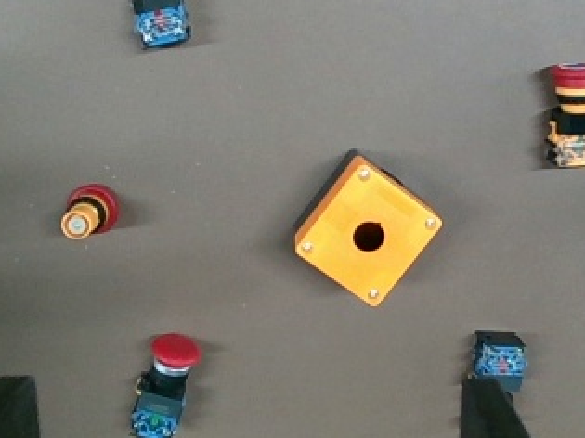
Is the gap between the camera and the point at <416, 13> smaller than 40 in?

Yes

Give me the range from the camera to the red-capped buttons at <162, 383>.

21.9 in

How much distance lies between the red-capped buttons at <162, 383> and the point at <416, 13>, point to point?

13.2 in

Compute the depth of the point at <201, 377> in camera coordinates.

23.0 in

